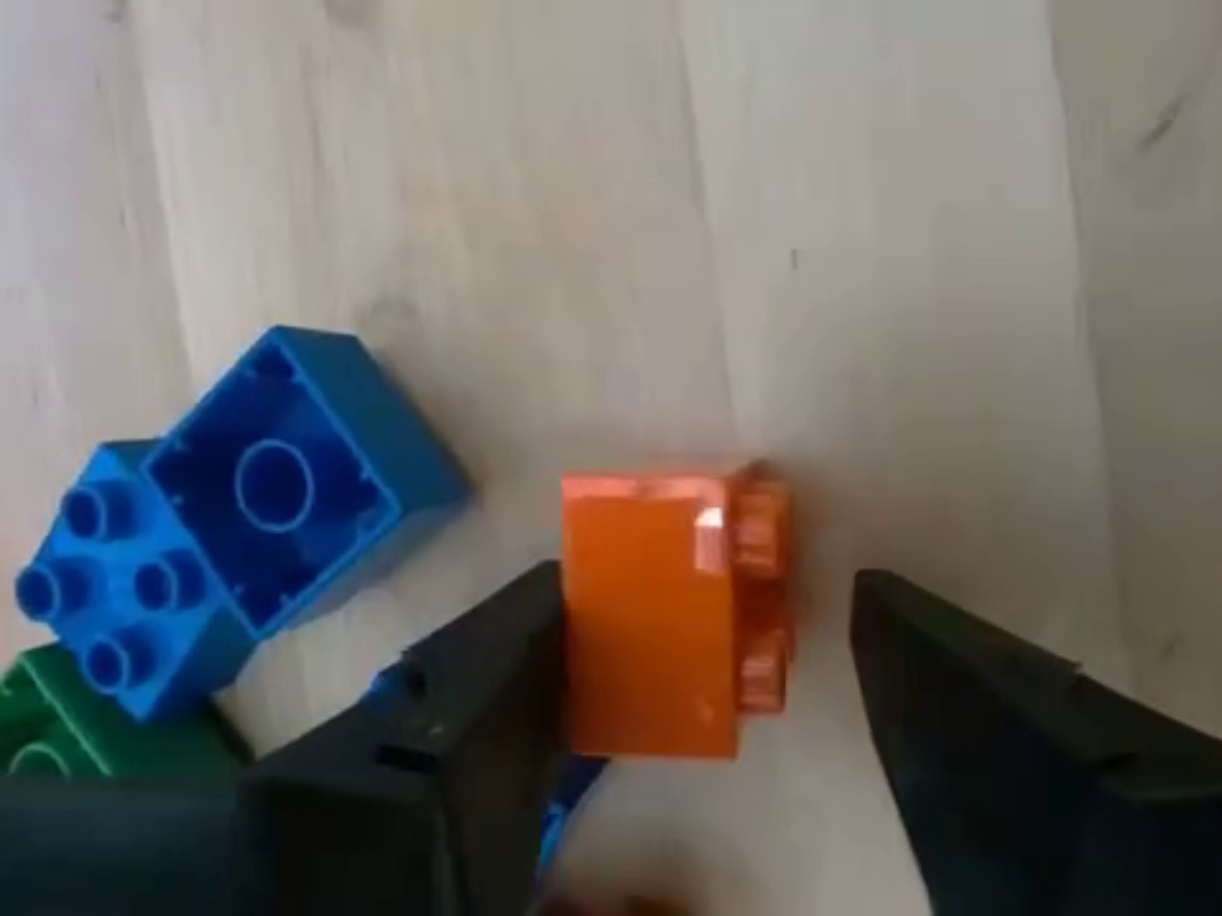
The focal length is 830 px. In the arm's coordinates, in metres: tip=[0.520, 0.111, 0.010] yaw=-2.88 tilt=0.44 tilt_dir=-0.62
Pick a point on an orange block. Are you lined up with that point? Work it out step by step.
Orange block: pixel (656, 618)
Where the gripper would land: (725, 608)
Gap right in the picture ≈ -0.002 m
Gap up in the picture ≈ 0.003 m
Picture right, in the arm's axes = (cos(yaw), sin(yaw)) = (cos(-2.88), sin(-2.88)) = (-0.966, -0.259)
Picture up, in the arm's axes = (-sin(yaw), cos(yaw)) = (0.259, -0.966)
Move = gap right × picture right + gap up × picture up = -0.002 × (-0.966, -0.259) + 0.003 × (0.259, -0.966) = (0.003, -0.002) m
Target = tip + move = (0.520, 0.111) + (0.003, -0.002) = (0.523, 0.109) m
Length of the move = √(0.003² + (-0.002)²) = 0.004 m
Lined up (within 0.02 m)? 0.004 < 0.02, so yes
